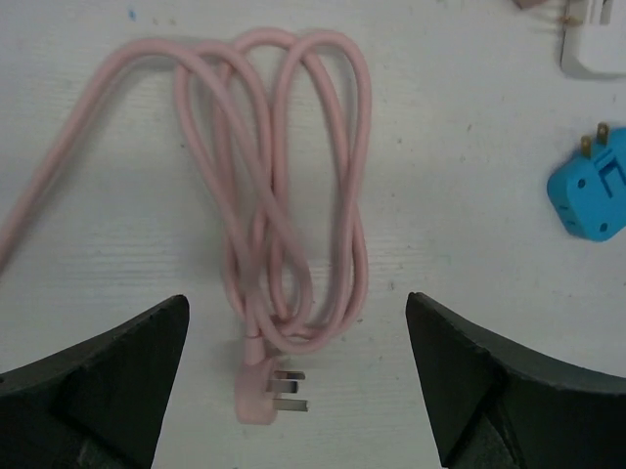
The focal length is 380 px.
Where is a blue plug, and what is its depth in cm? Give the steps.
Pixel: (588, 186)
Endpoints: (586, 137), (586, 237)
Apparent size = 237 - 137 = 100 px
Physical size ~ 6.3 cm
Depth = focal length * physical size / apparent size = 380 * 6.3 / 100 = 23.9 cm
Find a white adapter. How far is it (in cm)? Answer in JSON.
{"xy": [594, 44], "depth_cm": 21.2}
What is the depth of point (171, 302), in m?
0.135
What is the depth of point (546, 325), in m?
0.268
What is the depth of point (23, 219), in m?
0.189
